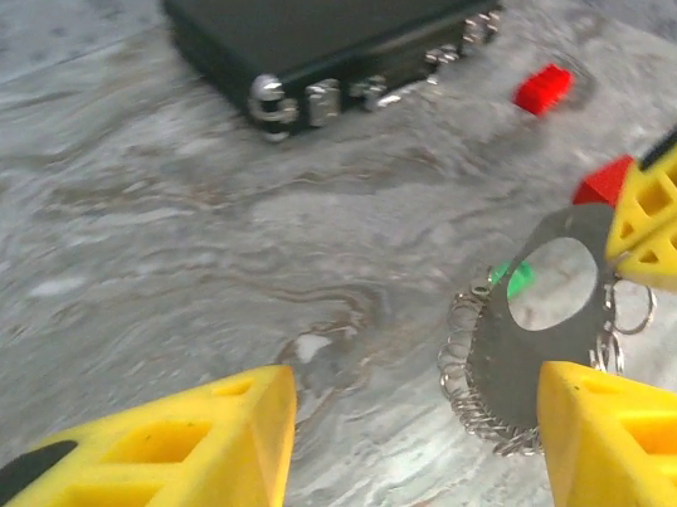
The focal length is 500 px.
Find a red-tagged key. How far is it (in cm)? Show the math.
Pixel: (548, 86)
Edges: (532, 76), (556, 102)
Span in the image = √((556 − 532)² + (102 − 76)²) = 35 px
Physical span ≈ 3.6 cm
Distance from the camera = focal length × physical span ÷ span in the image = 500 × 3.6 ÷ 35 = 51.4 cm
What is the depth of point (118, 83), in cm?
48.1
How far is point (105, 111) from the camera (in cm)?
45.3
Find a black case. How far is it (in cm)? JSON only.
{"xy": [313, 35], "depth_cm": 43.6}
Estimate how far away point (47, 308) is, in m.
0.321
